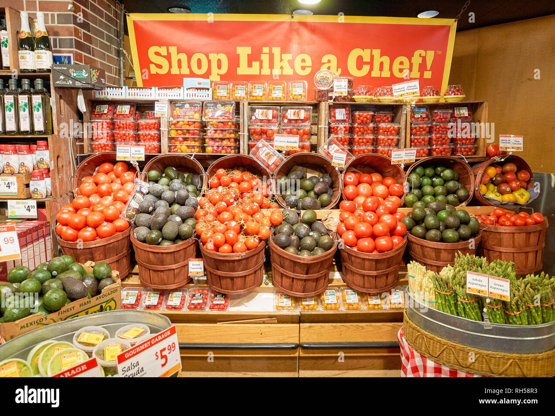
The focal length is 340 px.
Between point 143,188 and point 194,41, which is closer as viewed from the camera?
point 143,188

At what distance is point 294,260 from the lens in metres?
2.48

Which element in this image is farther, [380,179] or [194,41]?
[194,41]

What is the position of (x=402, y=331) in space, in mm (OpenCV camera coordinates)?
(820, 811, 2249)

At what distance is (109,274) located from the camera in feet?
7.28

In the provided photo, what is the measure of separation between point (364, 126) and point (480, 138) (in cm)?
120

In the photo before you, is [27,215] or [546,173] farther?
[546,173]

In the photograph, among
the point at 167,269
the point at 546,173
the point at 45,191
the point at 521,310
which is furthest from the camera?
the point at 546,173

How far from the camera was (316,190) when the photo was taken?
3.24 metres

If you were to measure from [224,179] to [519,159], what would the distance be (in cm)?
303

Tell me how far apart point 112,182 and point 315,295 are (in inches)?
84.1

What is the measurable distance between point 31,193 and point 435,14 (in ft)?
18.3

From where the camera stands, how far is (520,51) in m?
5.11

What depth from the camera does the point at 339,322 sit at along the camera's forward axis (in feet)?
8.91

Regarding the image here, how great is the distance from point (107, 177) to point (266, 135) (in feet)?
5.15

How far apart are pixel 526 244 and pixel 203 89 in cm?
326

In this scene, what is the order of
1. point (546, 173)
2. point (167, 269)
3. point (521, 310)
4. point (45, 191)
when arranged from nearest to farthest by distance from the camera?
point (521, 310), point (167, 269), point (45, 191), point (546, 173)

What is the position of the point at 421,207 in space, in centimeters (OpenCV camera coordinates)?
(124, 0, 295)

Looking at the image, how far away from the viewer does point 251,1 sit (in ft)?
15.2

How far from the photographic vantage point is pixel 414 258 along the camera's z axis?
2843 mm

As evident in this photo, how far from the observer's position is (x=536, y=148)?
4.99 metres

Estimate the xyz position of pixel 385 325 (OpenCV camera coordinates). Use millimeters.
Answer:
(836, 912, 2671)

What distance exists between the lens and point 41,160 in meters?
3.05
